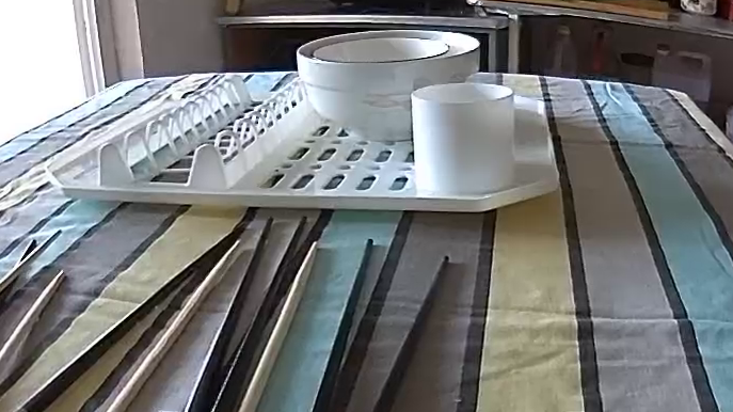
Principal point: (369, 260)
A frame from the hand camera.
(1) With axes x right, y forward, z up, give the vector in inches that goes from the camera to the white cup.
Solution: (2.4, 15.6, 3.3)
